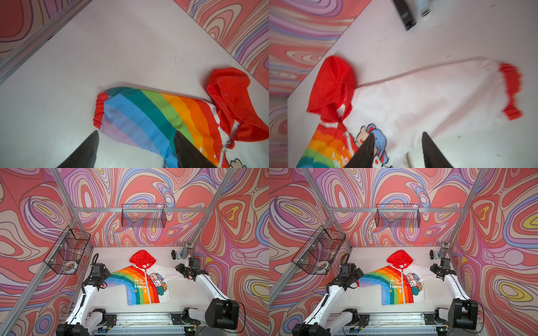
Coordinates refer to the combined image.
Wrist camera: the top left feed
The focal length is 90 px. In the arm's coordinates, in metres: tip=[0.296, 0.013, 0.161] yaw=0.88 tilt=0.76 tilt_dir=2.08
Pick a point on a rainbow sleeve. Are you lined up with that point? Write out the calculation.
Rainbow sleeve: at (145, 116)
Where the gripper would land if lowered straight down: (115, 119)
Error right in the picture ≈ 0.074 m
Error up in the picture ≈ 0.003 m
Picture right, in the arm's axes = (cos(yaw), sin(yaw)) = (cos(0.88), sin(0.88)) = (0.637, 0.771)
Picture up, in the arm's axes = (-sin(yaw), cos(yaw)) = (-0.771, 0.637)
Move = error right × picture right + error up × picture up = 0.074 × (0.637, 0.771) + 0.003 × (-0.771, 0.637) = (0.045, 0.059) m
Goal = tip + move = (0.296, 0.013) + (0.045, 0.059) = (0.341, 0.072) m
Length of the move = √(0.045² + 0.059²) = 0.074 m
Lined up (within 0.02 m)? 0.074 ≥ 0.02, so no
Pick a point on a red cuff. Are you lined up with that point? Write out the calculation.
Red cuff: at (99, 110)
Where the gripper would land if lowered straight down: (115, 119)
Error right in the picture ≈ -0.037 m
Error up in the picture ≈ 0.018 m
Picture right, in the arm's axes = (cos(yaw), sin(yaw)) = (cos(0.88), sin(0.88)) = (0.637, 0.771)
Picture up, in the arm's axes = (-sin(yaw), cos(yaw)) = (-0.771, 0.637)
Move = error right × picture right + error up × picture up = -0.037 × (0.637, 0.771) + 0.018 × (-0.771, 0.637) = (-0.037, -0.017) m
Goal = tip + move = (0.296, 0.013) + (-0.037, -0.017) = (0.259, -0.004) m
Length of the move = √((-0.037)² + (-0.017)²) = 0.041 m
Lined up (within 0.02 m)? 0.041 ≥ 0.02, so no
